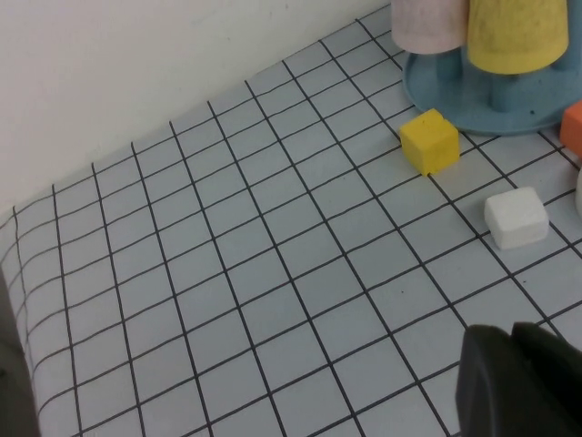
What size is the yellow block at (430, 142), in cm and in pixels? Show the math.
Real size ≈ 4.9 cm
Endpoints: (416, 117), (445, 167)
Apparent size = √((445 − 416)² + (167 − 117)²) = 58 px
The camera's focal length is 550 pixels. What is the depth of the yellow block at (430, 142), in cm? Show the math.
Depth = focal length × real size / apparent size = 550 × 4.9 / 58 = 46.5 cm
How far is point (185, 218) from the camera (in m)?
0.533
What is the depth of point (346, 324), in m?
0.417
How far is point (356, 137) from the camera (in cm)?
53.7
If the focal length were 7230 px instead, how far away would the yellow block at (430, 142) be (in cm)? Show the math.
Depth = focal length × real size / apparent size = 7230 × 4.9 / 58 = 610.8 cm
